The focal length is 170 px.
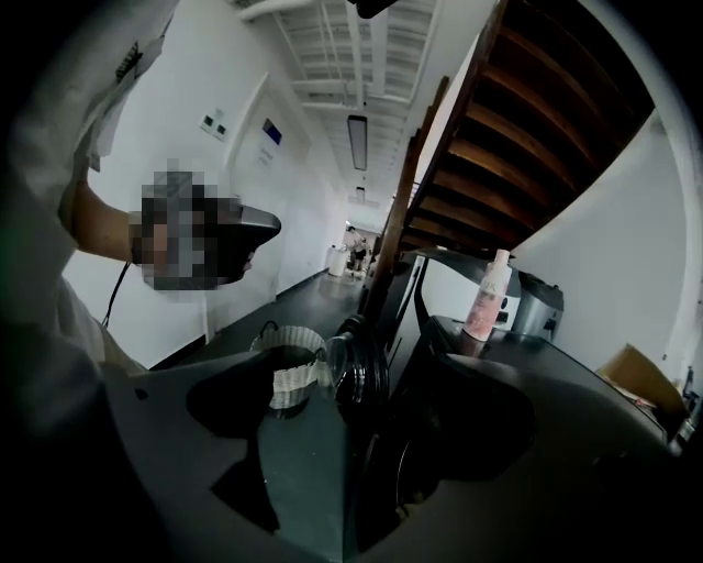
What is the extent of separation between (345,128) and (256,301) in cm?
257.4

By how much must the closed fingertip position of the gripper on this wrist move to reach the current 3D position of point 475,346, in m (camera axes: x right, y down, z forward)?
(0.261, 0.093, 0.174)

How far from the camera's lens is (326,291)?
3144mm

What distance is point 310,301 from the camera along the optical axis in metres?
2.459

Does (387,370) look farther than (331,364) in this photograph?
No

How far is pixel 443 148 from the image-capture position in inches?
34.38

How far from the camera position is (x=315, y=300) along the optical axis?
2.575 meters

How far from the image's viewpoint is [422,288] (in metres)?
0.761

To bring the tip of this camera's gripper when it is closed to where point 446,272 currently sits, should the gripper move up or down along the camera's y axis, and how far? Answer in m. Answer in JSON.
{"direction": "up", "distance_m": 0.070}

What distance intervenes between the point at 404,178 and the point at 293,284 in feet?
7.385

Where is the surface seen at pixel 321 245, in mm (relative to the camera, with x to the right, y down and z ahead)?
(-720, -704, 3761)

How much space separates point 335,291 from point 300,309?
48.07 inches

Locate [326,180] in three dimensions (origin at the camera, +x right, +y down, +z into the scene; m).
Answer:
(-0.474, -1.769, 2.811)

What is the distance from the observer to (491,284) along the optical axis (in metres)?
0.314

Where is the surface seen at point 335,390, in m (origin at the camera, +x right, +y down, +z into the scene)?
(-0.062, 0.422, 0.536)

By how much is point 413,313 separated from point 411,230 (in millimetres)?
1250

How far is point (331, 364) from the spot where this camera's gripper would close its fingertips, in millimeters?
647

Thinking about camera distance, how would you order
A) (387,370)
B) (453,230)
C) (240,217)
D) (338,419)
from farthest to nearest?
(453,230) > (338,419) > (387,370) > (240,217)

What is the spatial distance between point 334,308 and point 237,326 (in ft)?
4.571

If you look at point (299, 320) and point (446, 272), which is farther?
point (299, 320)

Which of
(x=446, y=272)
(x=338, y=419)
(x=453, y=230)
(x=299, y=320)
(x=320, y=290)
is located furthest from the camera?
(x=320, y=290)

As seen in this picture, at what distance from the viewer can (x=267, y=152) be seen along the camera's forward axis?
1150 mm

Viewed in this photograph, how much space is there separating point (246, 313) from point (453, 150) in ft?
7.534

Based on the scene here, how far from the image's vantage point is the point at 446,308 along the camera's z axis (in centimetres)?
62.2

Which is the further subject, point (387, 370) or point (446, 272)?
point (446, 272)

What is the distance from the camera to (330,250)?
15.434 ft

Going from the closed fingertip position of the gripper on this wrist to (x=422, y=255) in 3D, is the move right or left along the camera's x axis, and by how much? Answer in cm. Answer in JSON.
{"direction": "right", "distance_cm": 37.2}
